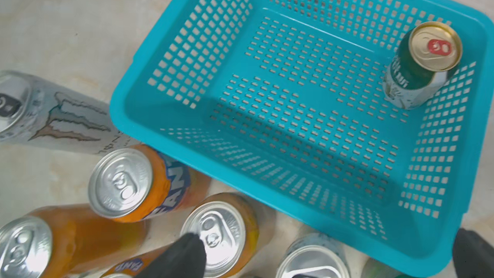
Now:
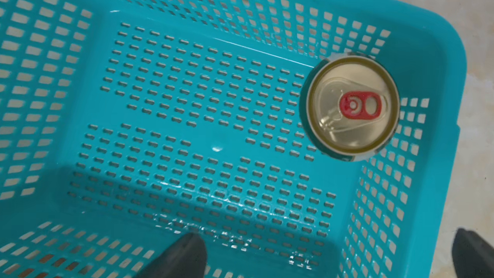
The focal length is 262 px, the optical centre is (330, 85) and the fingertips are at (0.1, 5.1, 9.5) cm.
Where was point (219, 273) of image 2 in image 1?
[312, 185]
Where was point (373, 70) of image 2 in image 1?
[444, 30]
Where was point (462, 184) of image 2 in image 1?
out of view
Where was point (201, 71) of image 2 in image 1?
[311, 52]
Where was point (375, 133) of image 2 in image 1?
[447, 64]
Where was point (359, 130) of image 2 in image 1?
[437, 60]
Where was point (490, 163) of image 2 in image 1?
out of view
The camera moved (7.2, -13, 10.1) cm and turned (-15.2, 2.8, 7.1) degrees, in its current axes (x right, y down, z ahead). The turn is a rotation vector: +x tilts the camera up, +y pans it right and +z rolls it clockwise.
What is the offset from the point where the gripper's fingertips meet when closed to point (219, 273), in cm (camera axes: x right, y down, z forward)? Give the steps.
Match in image 1: (312, 185)
Lens distortion: small
With the camera's turn undone = (312, 185) rotated by (15.2, -2.8, -7.1) degrees = (308, 114)
Shift in y = 114 - 273 = -159 px
Pixels from centre = 114 - 85 = 29 px
Depth = (focal length × move down - pixels from centre × move ahead) / shift = (262 × (-13) - 29 × 10.1) / (-159) = (-3406 - 292.9) / (-159) = -3698.9 / (-159) = 23.3 cm
Right of the camera ≈ -9.9 cm
Down from the camera ≈ 15.6 cm
Offset = (right, down, depth) - fingertips = (-9.9, 15.6, 23.3) - (0.1, 5.1, 9.5) = (-10.0, 10.5, 13.8) cm
Between the fingers? no
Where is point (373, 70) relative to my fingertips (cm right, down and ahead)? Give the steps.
Match in image 1: (444, 30)
Lens distortion: small
With the camera's turn undone = (444, 30) rotated by (15.2, -2.8, -7.1) degrees = (427, -61)
Shift in y = -61 - 70 = -131 px
Pixels from centre = -61 - 85 = -146 px
Depth = (focal length × move down - pixels from centre × move ahead) / shift = (262 × (-13) - (-146) × 10.1) / (-131) = (-3406 - (-1474.6)) / (-131) = -1931.4 / (-131) = 14.7 cm
Right of the camera = (x - centre x) × depth / focal length = (373 - 330) × 14.7 / 262 = 2.4 cm
Down from the camera = (y - centre y) × depth / focal length = (70 - 85) × 14.7 / 262 = -0.8 cm
Offset = (right, down, depth) - fingertips = (2.4, -0.8, 14.7) - (0.1, 5.1, 9.5) = (2.3, -5.9, 5.2) cm
Between the fingers? no
